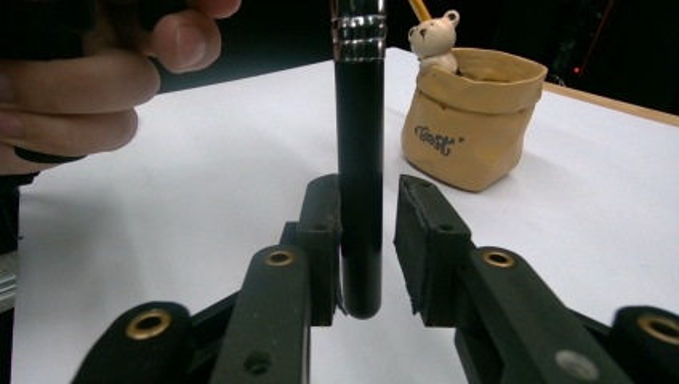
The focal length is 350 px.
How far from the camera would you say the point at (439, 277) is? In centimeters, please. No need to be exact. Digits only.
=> 8
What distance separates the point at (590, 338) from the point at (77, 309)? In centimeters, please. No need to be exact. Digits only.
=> 20
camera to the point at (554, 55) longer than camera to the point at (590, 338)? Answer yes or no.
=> yes
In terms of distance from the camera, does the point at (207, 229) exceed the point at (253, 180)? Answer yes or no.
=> no
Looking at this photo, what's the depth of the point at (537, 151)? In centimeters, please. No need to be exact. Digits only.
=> 29
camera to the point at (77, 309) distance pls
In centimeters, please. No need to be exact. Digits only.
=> 17
